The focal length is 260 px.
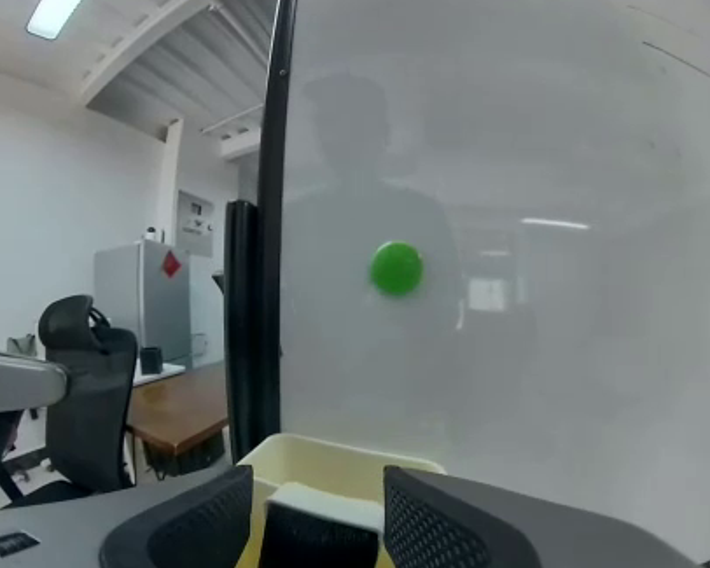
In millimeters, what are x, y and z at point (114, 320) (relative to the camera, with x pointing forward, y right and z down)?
(1602, -1902, 214)

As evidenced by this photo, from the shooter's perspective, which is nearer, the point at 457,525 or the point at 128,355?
the point at 457,525

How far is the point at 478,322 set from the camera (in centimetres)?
15.6

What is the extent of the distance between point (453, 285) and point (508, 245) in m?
0.042

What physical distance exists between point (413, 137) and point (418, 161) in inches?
0.75

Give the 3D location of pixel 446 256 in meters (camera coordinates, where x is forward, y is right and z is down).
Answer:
(0.163, 0.056, -0.018)

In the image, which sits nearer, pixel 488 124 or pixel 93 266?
pixel 488 124

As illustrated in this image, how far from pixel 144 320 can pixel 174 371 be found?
0.777m

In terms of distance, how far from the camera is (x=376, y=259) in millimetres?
166

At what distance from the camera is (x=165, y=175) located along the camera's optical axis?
2.416 m

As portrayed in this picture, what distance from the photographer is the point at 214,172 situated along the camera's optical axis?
9.571 ft

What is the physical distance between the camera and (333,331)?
0.576ft

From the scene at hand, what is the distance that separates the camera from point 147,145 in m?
2.279

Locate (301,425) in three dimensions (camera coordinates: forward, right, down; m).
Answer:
(0.173, -0.038, 0.104)

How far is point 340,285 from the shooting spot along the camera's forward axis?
0.581 feet

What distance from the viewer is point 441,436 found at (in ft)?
0.502

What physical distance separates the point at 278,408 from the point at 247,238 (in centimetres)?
12.7

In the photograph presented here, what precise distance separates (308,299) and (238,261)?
56mm

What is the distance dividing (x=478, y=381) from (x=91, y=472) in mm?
1031

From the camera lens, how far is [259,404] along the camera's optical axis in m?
0.172

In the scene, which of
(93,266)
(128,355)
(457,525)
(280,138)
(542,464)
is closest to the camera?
(457,525)

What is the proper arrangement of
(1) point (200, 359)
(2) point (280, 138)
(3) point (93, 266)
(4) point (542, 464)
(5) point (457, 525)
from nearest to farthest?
1. (5) point (457, 525)
2. (4) point (542, 464)
3. (2) point (280, 138)
4. (3) point (93, 266)
5. (1) point (200, 359)

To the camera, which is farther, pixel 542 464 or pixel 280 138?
pixel 280 138
